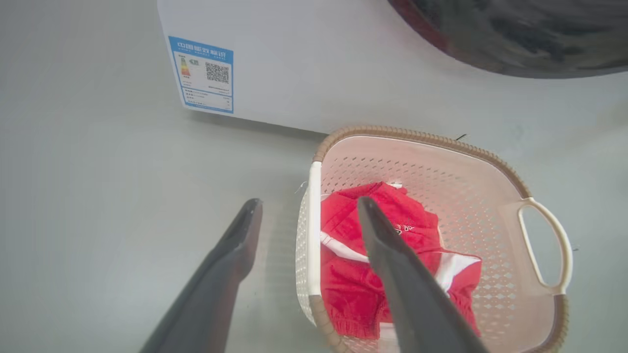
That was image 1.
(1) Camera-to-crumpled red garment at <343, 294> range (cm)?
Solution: Around 29.3 centimeters.
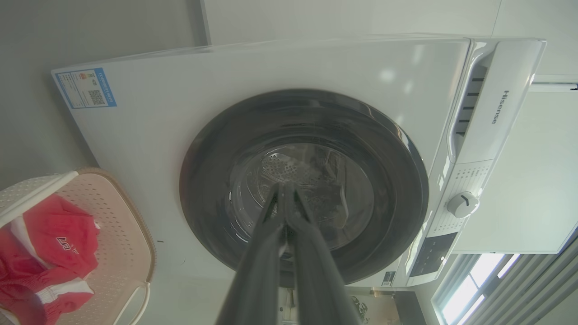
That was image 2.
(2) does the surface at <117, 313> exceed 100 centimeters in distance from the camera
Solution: no
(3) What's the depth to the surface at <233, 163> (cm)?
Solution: Depth: 41.2 centimeters.
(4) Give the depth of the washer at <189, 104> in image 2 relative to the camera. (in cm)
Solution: Around 38.0 centimeters.
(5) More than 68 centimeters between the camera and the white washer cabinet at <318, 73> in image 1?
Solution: no
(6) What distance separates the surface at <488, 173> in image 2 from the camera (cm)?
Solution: It's 41.7 centimeters away.
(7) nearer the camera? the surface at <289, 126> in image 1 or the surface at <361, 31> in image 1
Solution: Closer: the surface at <361, 31> in image 1
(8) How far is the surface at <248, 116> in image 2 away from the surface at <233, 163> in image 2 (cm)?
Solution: Roughly 10.1 centimeters in a straight line.
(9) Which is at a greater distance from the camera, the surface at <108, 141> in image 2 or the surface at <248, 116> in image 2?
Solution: the surface at <108, 141> in image 2
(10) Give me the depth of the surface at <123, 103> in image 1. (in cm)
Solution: It's 36.4 centimeters away.
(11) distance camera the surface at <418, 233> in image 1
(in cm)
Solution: 31.7 centimeters.
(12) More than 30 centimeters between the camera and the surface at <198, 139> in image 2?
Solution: yes
